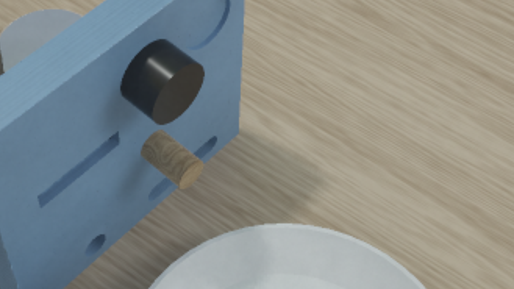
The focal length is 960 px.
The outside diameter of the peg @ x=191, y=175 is 0.022 m.
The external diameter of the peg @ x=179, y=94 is 0.042 m.
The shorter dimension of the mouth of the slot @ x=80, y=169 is 0.014 m.
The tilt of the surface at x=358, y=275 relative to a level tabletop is 34 degrees.
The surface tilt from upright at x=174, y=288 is 53 degrees.
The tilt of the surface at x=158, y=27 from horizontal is 90 degrees.
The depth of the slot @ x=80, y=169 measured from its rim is 0.007 m.
